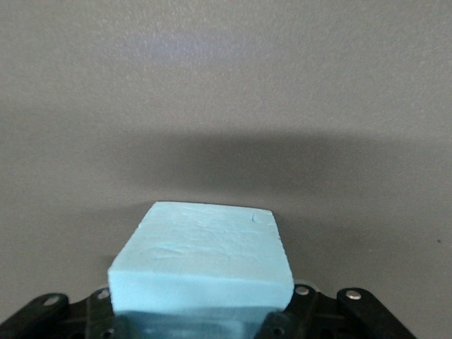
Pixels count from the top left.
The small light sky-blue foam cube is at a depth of 10.0 centimeters.
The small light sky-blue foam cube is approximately 6.2 centimeters in width.
